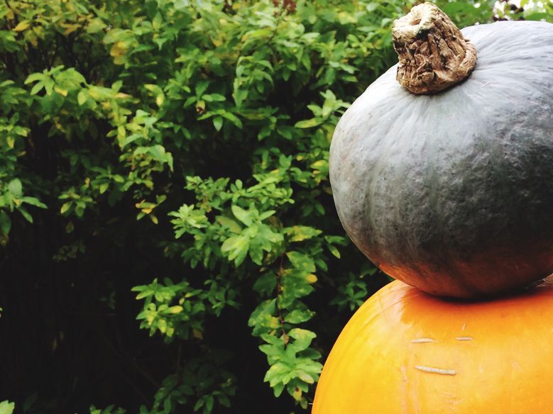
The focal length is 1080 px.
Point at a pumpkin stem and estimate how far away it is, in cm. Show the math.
Location: (431, 50)
Endpoints: (412, 8), (447, 88)
Size in pixels = sqrt((447 - 412)^2 + (88 - 8)^2) = 87 px
Actual size ≈ 5.6 cm
Distance from the camera = focal length * actual size / size in pixels = 1080 * 5.6 / 87 = 69.5 cm
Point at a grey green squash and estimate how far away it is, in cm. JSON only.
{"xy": [482, 154], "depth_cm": 66.3}
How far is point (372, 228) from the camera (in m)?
0.715
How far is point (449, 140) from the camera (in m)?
0.672
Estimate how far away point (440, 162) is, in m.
0.672
